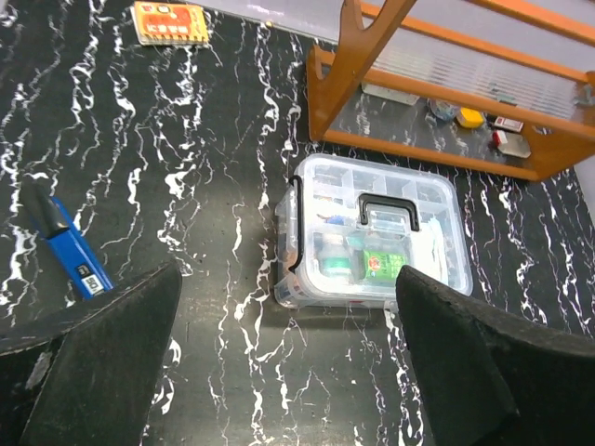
Depth to point (450, 335), please.
A) 0.098 m
B) 0.139 m
Answer: A
Depth to point (172, 107), please.
A) 4.812 m
B) 2.315 m
C) 1.113 m
D) 0.536 m
Answer: D
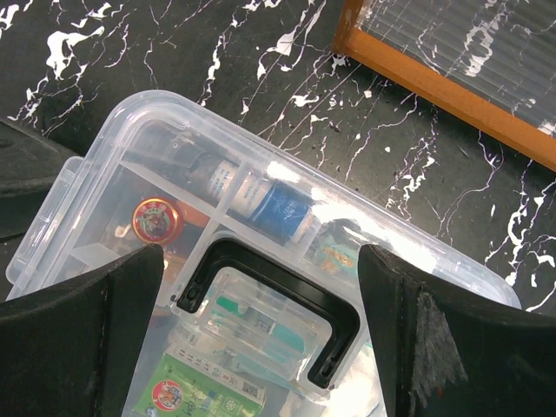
Depth to point (43, 132), please.
A) 0.156 m
B) 0.948 m
C) 0.285 m
D) 0.520 m
Answer: C
Depth to point (305, 196), please.
A) 0.226 m
B) 0.154 m
C) 0.486 m
D) 0.331 m
Answer: B
